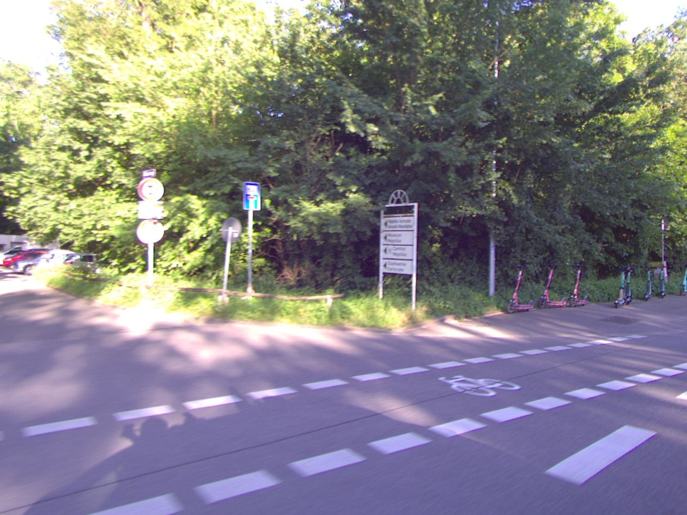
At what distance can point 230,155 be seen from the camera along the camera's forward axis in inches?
517

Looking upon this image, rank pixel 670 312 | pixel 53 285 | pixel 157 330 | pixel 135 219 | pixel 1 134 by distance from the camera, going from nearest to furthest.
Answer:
pixel 157 330
pixel 670 312
pixel 135 219
pixel 53 285
pixel 1 134

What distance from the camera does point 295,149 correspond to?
47.3ft

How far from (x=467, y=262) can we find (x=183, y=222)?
8.78 metres

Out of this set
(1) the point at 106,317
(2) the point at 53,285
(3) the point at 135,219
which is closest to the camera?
(1) the point at 106,317

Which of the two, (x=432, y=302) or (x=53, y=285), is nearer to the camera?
(x=432, y=302)

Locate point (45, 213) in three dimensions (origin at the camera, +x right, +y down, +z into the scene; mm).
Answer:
(-10337, -1470, 17276)

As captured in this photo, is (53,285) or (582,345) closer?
(582,345)

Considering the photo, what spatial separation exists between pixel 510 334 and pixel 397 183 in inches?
175

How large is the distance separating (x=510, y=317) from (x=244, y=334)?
20.5 ft

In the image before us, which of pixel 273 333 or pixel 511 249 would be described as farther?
pixel 511 249

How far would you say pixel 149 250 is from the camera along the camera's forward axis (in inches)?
612

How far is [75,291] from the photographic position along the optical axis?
16.4m

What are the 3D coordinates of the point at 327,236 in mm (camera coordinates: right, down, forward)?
(-413, -536, 12966)

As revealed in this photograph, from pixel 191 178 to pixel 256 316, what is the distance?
21.9ft

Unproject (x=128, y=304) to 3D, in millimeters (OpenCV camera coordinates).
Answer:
(-5495, 1145, 12791)

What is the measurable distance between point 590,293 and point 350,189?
8.72m

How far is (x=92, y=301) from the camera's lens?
1441cm

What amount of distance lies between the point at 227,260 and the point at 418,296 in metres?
5.35

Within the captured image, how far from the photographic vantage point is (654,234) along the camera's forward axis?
21040 mm

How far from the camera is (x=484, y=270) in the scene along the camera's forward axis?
14206 millimetres

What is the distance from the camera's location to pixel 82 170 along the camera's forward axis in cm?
1713

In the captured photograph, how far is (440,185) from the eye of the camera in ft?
37.0
